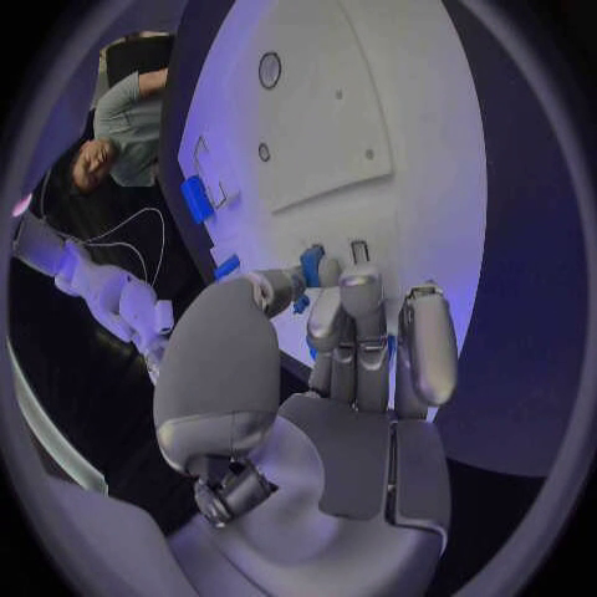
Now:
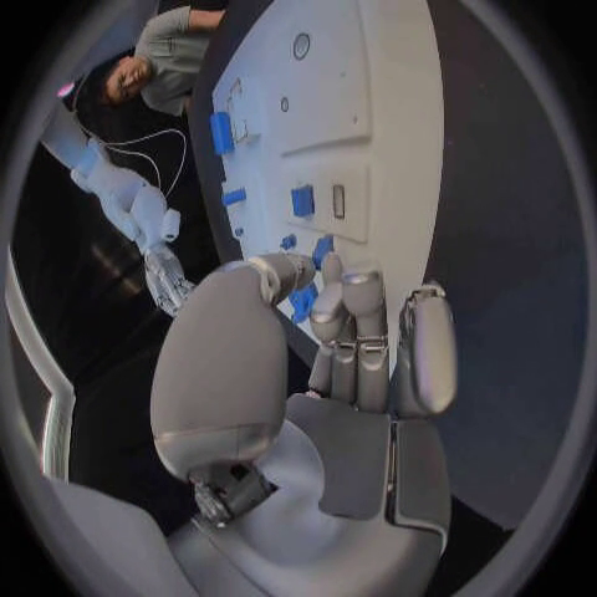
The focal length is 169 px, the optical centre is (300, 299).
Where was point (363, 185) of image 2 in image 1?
[393, 237]
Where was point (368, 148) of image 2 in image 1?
[392, 188]
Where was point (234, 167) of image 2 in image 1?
[220, 235]
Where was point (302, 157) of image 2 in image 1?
[301, 211]
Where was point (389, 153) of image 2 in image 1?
[421, 189]
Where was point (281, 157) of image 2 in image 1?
[273, 215]
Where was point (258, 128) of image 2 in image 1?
[236, 187]
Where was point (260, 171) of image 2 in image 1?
[251, 234]
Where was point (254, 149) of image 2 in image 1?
[238, 212]
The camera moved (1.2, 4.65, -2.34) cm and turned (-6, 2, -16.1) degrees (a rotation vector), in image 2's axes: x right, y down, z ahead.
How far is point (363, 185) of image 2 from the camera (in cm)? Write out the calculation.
In image 1: (393, 237)
Lens distortion: too large to triangulate
Depth ≈ 11.4 cm
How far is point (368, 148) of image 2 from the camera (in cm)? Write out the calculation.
In image 1: (392, 188)
Lens distortion: too large to triangulate
Depth ≈ 10.1 cm
